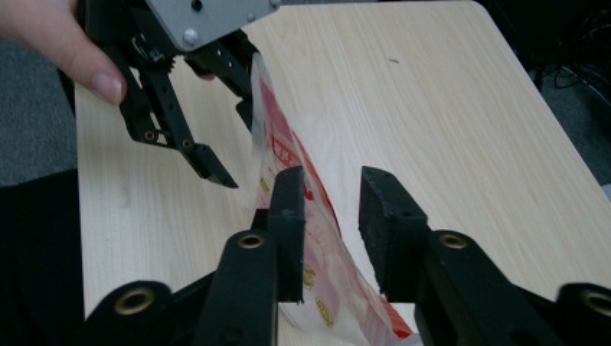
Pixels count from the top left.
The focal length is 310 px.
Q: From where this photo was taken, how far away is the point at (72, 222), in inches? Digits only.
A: 12.9
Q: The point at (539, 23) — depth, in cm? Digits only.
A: 118.5
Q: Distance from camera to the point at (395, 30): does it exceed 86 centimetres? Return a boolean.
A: False
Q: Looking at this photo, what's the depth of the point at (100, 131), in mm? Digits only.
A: 306
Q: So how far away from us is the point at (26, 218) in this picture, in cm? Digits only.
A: 32.0
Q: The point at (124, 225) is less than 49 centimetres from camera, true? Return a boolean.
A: True
